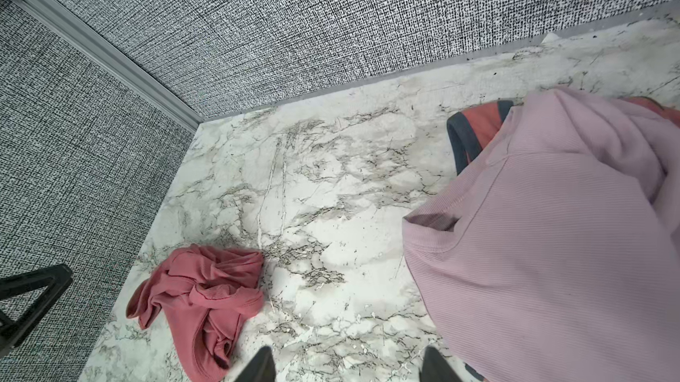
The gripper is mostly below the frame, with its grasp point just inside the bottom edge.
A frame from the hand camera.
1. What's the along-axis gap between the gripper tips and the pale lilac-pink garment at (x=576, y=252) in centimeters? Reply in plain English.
Something like 8.6 cm.
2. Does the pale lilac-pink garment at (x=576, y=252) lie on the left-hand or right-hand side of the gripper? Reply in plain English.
right
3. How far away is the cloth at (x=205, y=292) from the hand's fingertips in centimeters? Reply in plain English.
It's 32.5 cm.
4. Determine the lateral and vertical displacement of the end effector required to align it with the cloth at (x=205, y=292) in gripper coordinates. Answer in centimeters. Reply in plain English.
Move the gripper 18.5 cm left and 16.4 cm down.
